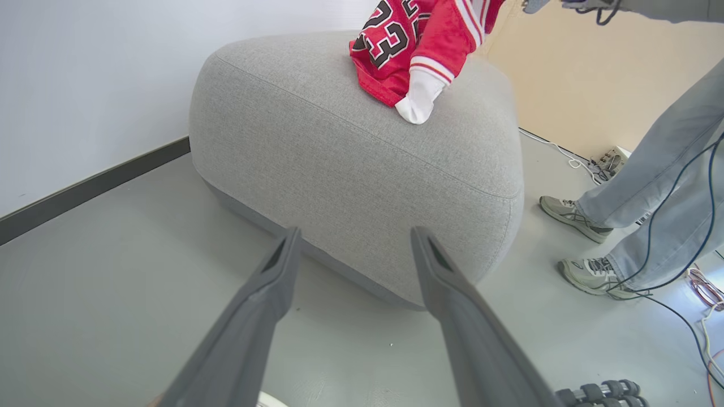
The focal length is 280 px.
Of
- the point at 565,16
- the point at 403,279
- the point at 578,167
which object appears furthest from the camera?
the point at 578,167

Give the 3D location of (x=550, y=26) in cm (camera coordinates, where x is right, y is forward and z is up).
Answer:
(97.3, 138.8, 87.5)

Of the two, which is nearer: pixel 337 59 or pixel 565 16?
pixel 337 59

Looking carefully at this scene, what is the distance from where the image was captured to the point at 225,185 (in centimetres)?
48.4

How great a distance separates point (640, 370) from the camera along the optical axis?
0.614 metres

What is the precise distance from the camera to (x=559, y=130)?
162.3 centimetres

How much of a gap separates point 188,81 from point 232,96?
323 millimetres

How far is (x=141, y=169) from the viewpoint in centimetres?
62.0

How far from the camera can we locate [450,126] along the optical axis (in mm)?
385

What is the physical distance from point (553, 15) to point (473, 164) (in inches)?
61.91

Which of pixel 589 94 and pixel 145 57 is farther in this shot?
pixel 589 94

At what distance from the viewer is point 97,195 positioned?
54.9 cm

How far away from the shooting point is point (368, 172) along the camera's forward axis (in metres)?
0.363

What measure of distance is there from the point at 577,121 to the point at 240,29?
69.87 inches

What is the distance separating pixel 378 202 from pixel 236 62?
288mm

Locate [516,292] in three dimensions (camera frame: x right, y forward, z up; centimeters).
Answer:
(39.0, 69.4, -24.3)

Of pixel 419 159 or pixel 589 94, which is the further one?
pixel 589 94

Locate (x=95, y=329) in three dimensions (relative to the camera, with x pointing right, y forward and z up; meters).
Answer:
(-0.387, 0.385, -0.194)

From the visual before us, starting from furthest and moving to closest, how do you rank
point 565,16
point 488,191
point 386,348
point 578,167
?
point 578,167 > point 565,16 > point 386,348 > point 488,191

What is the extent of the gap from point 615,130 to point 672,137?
1008 millimetres

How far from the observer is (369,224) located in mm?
392

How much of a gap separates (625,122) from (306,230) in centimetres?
190.7

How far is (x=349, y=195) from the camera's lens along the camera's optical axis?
0.384 meters
